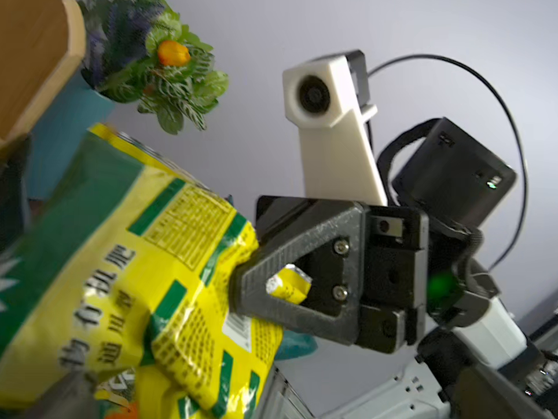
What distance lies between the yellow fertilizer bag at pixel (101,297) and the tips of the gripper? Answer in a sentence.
It measures 6.0 centimetres.
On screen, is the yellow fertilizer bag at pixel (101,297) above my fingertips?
Yes.
